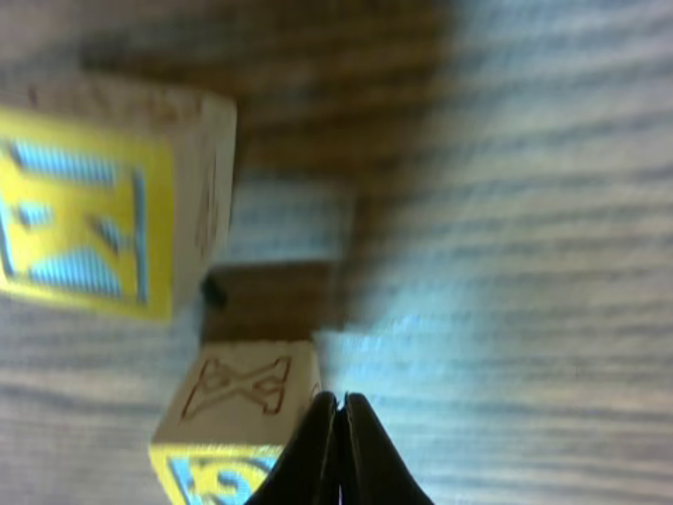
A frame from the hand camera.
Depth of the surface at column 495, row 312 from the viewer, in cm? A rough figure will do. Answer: 10 cm.
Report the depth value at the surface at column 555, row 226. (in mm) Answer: 91 mm.
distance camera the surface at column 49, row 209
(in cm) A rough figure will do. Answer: 6 cm.
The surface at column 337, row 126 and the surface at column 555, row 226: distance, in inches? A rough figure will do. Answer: 2 in.
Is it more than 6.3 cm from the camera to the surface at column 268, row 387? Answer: Yes.
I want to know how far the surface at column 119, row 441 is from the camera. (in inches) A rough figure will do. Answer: 5 in.
